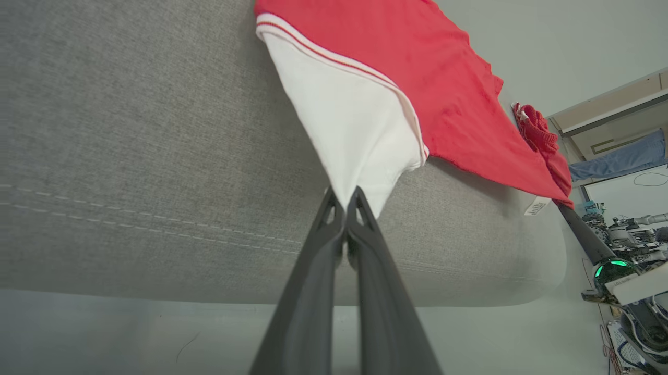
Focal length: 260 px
- the spot at pixel x=121, y=217 z-depth: 0.115 meters.
- the spot at pixel x=520, y=274 z-depth: 0.362 meters.
- the spot at pixel x=376, y=29 z-depth: 0.231 meters.
